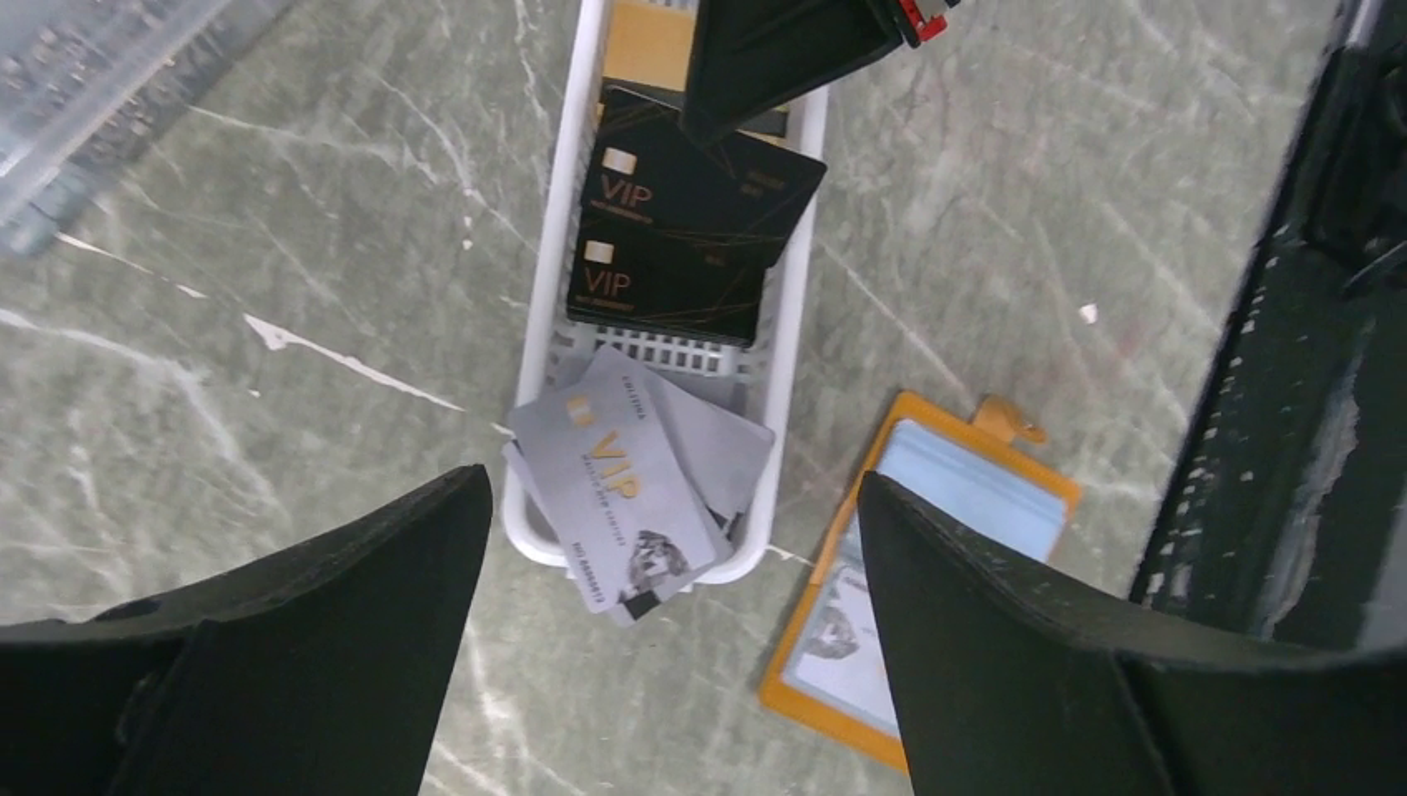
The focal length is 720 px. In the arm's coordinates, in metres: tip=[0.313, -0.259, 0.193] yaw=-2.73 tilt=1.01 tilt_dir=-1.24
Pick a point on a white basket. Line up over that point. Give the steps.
White basket: at (783, 299)
Where the gripper would land: (643, 485)
Error right in the picture ≈ 0.056 m
Error up in the picture ≈ 0.077 m
Picture right, in the arm's axes = (cos(yaw), sin(yaw)) = (cos(-2.73), sin(-2.73)) = (-0.916, -0.400)
Picture up, in the arm's axes = (-sin(yaw), cos(yaw)) = (0.400, -0.916)
Move = error right * picture right + error up * picture up = 0.056 * (-0.916, -0.400) + 0.077 * (0.400, -0.916) = (-0.020, -0.093) m
Target = tip + move = (0.313, -0.259) + (-0.020, -0.093) = (0.293, -0.352) m
Length of the move = sqrt((-0.020)^2 + (-0.093)^2) = 0.095 m
Lined up before moving (within 0.02 m)? 0.095 >= 0.02, so no
